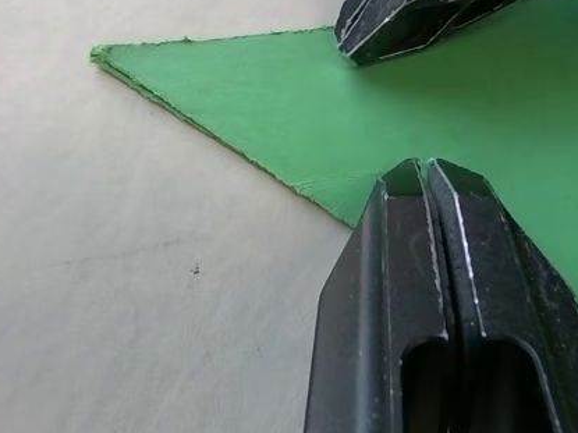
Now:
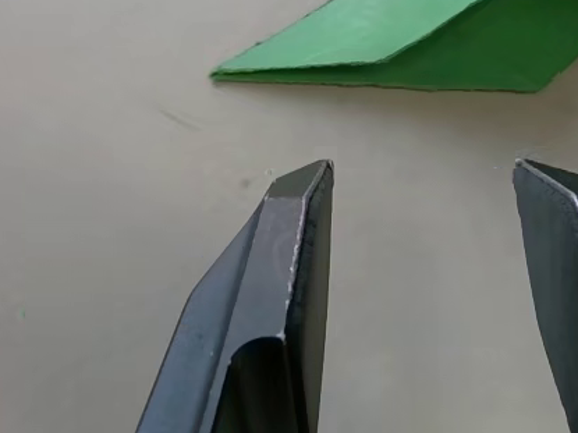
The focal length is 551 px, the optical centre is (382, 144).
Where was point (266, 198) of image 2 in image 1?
on the gripper
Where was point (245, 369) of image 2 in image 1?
on the gripper
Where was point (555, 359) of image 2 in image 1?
on the gripper
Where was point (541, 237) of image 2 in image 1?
on the gripper
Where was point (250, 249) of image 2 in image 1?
on the gripper
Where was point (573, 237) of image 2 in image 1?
on the gripper
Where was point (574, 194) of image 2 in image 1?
on the gripper
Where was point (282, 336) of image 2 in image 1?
on the gripper
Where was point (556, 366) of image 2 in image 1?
on the gripper
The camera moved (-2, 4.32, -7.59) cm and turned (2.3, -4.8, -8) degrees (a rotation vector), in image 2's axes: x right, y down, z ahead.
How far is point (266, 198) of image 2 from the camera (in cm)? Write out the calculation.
Match in image 1: it moves with the camera, so can't triangulate
Estimated depth ≈ 7.7 cm
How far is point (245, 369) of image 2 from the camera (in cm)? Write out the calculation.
Match in image 1: it moves with the camera, so can't triangulate
Estimated depth ≈ 5.9 cm
